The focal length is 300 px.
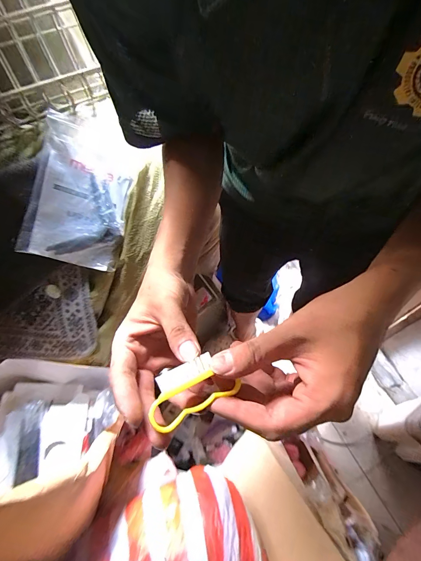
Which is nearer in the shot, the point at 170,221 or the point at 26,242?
the point at 170,221

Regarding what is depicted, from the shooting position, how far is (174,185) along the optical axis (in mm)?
375

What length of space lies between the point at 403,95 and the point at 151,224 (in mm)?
477

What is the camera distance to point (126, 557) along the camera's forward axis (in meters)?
0.543

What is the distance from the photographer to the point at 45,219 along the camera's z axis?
55.6 centimetres

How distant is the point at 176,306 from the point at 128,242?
37.1 cm

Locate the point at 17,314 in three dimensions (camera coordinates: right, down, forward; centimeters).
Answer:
(-40.0, 7.0, 63.2)

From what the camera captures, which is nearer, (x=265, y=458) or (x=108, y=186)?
(x=108, y=186)

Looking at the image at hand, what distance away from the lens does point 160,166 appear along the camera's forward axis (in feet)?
1.993

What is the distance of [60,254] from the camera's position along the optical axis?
0.564 m

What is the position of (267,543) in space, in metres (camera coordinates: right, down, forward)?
(0.118, 0.549, 0.628)

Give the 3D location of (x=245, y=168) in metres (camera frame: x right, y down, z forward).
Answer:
(0.059, -0.191, 0.517)

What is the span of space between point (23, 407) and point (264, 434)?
1.953 ft

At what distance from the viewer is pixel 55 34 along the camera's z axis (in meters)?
0.550

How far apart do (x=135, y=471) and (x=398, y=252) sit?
0.787 m

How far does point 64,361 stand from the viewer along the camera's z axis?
63.8cm

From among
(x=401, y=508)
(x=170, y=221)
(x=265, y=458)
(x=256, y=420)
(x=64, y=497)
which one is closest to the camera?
(x=256, y=420)

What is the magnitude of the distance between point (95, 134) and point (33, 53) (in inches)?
6.18

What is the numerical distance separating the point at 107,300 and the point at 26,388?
248 millimetres

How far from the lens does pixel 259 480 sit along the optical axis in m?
0.713

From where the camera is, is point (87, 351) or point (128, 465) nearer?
point (87, 351)

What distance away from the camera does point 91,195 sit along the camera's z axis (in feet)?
1.820

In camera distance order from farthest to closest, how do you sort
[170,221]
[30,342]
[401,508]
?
[401,508]
[30,342]
[170,221]
